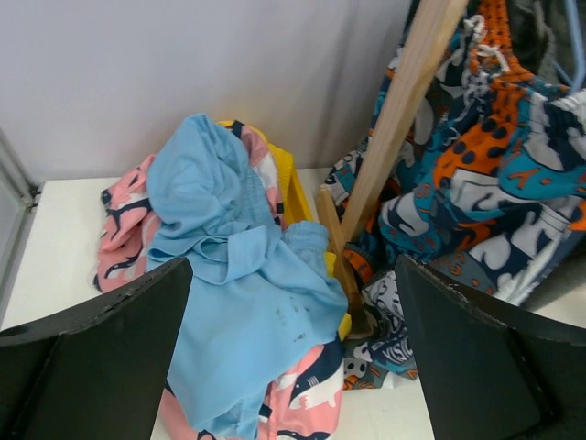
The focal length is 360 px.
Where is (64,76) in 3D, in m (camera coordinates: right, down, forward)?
(-0.333, -0.207, 0.514)

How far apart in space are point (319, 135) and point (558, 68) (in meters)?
0.39

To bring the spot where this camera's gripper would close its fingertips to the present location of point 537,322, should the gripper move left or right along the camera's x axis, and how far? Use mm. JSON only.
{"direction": "right", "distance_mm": 56}

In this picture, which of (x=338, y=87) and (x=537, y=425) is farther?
(x=338, y=87)

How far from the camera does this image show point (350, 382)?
436 millimetres

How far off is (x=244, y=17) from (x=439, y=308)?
19.99 inches

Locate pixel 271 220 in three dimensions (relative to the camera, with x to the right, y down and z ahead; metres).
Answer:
(-0.034, 0.001, 0.556)

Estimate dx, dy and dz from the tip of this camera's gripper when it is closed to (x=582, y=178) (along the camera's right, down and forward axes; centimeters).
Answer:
(18.0, -4.3, 6.6)

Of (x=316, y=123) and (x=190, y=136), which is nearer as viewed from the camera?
(x=190, y=136)

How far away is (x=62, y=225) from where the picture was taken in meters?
0.60

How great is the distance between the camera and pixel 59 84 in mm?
523

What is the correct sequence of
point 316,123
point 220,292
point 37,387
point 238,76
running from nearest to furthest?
point 37,387, point 220,292, point 238,76, point 316,123

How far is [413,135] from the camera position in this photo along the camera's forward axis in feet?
1.50

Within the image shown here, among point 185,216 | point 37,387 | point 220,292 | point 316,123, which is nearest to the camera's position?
point 37,387

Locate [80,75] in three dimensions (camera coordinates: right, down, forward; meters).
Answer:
(-0.312, -0.210, 0.518)

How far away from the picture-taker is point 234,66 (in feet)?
1.79

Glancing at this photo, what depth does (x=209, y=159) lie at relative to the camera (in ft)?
1.72

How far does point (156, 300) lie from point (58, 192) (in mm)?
649

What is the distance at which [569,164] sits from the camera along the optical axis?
0.731 ft

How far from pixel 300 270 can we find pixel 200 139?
0.25 m

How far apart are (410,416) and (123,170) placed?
627 millimetres

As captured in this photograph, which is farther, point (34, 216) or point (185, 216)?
point (34, 216)

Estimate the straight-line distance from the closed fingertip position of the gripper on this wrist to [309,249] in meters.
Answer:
0.30

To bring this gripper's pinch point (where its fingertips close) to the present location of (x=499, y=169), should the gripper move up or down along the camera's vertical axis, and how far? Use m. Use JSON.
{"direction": "up", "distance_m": 0.056}

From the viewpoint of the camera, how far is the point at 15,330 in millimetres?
74

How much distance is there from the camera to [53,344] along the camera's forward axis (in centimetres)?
6.6

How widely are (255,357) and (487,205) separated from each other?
0.851 ft
